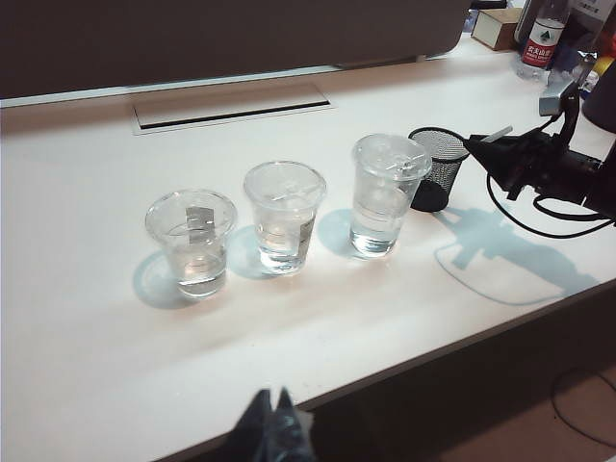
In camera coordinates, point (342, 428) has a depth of 115.3 centimeters.
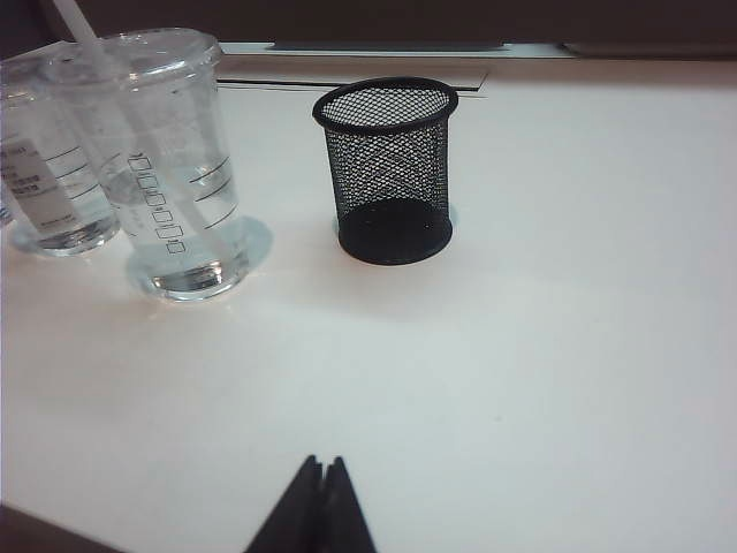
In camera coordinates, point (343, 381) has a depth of 27.7 centimeters.
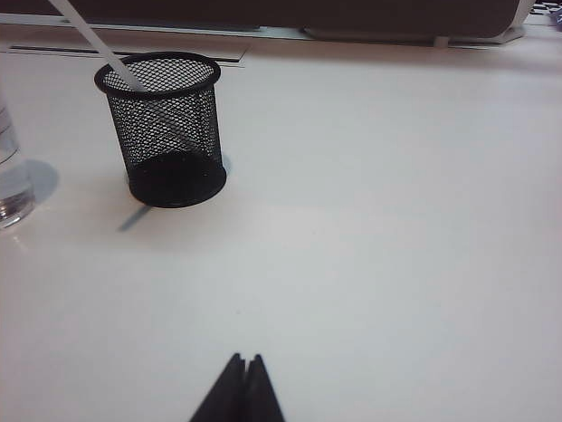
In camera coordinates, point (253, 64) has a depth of 62.3 centimeters.
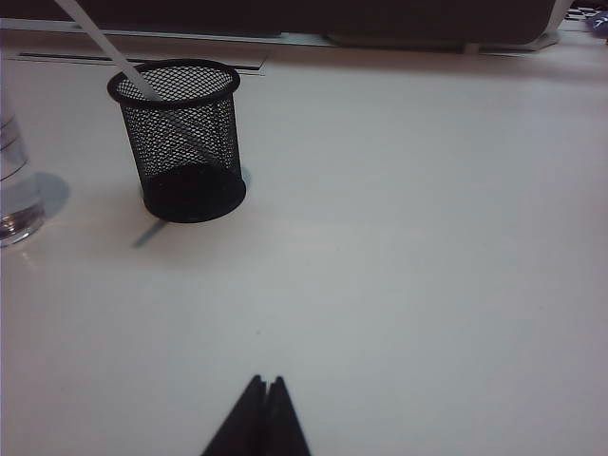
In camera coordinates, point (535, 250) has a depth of 32.2 centimeters.
